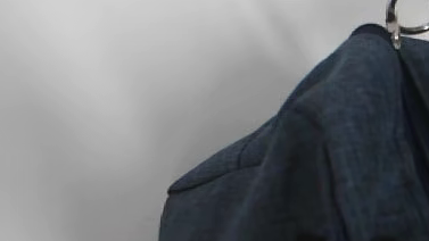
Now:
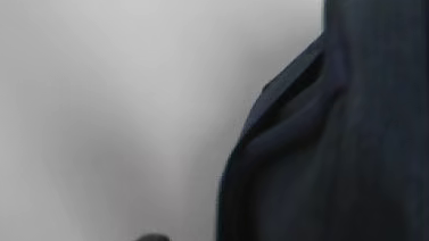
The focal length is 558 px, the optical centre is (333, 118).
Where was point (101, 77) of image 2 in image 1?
out of view
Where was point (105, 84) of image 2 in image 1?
out of view
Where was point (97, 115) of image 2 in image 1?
out of view
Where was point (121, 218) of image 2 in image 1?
out of view
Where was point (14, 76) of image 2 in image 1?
out of view
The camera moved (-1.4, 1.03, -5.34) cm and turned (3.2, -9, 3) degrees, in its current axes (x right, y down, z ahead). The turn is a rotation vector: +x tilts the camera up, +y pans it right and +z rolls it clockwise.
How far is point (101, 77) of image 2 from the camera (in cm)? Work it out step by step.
Same point in image 1: out of view, so can't triangulate
Estimated depth ≈ 38.3 cm
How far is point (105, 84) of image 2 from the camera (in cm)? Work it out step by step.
Same point in image 1: out of view, so can't triangulate
Estimated depth ≈ 38.1 cm
